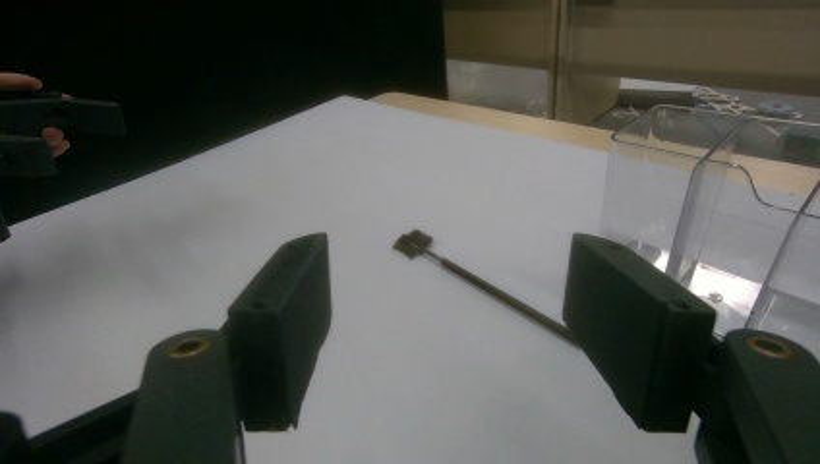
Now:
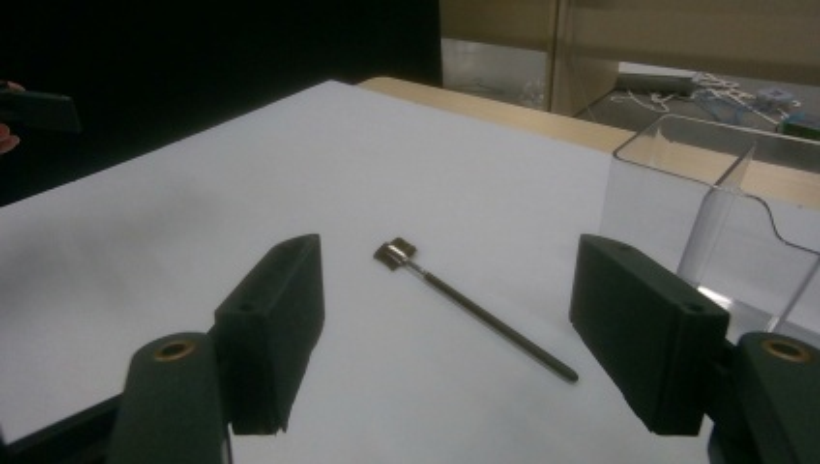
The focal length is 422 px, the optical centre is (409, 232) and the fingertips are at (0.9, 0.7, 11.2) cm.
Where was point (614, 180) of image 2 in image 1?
[612, 171]
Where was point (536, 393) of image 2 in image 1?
[550, 365]
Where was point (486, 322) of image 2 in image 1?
[502, 301]
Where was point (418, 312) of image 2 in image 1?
[436, 294]
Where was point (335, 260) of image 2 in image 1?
[354, 251]
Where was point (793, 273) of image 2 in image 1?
[776, 238]
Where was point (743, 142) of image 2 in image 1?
[730, 123]
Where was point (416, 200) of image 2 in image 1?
[431, 197]
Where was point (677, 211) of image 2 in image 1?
[670, 198]
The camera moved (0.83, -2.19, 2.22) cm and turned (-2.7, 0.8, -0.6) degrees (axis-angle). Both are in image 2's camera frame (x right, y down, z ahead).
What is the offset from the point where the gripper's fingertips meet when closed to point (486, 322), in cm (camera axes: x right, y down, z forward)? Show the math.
Match in image 1: (502, 301)
Lens distortion: small
Corrected for the turn = (502, 301) rotated by (2.7, -0.8, 0.6) degrees = (495, 281)
Shift in y = 281 - 322 = -41 px
Pixels from centre = 281 - 232 = 49 px
Depth = (focal length * move down - pixels from centre * move ahead) / shift = (422 * (-2.19) - 49 * 2.22) / (-41) = (-924.18 - 108.78) / (-41) = -1032.96 / (-41) = 25.2 cm
Right of the camera = (x - centre x) * depth / focal length = (486 - 409) * 25.2 / 422 = 4.6 cm
Down from the camera = (y - centre y) * depth / focal length = (322 - 232) * 25.2 / 422 = 5.4 cm
From the fingertips = (right, down, depth) - fingertips = (4.6, 5.4, 25.2) - (0.9, 0.7, 11.2) = (3.7, 4.7, 14.0) cm
Would the fingertips close on that exact spot? no
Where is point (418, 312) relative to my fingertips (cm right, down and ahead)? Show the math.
Match in image 1: (436, 294)
Lens distortion: small
Corrected for the turn = (436, 294) rotated by (2.7, -0.8, 0.6) degrees = (429, 274)
Shift in y = 274 - 312 = -38 px
Pixels from centre = 274 - 232 = 42 px
Depth = (focal length * move down - pixels from centre * move ahead) / shift = (422 * (-2.19) - 42 * 2.22) / (-38) = (-924.18 - 93.24) / (-38) = -1017.42 / (-38) = 26.8 cm
Right of the camera = (x - centre x) * depth / focal length = (418 - 409) * 26.8 / 422 = 0.6 cm
Down from the camera = (y - centre y) * depth / focal length = (312 - 232) * 26.8 / 422 = 5.1 cm
From the fingertips = (right, down, depth) - fingertips = (0.6, 5.1, 26.8) - (0.9, 0.7, 11.2) = (-0.3, 4.4, 15.6) cm
Would the fingertips close on that exact spot? no
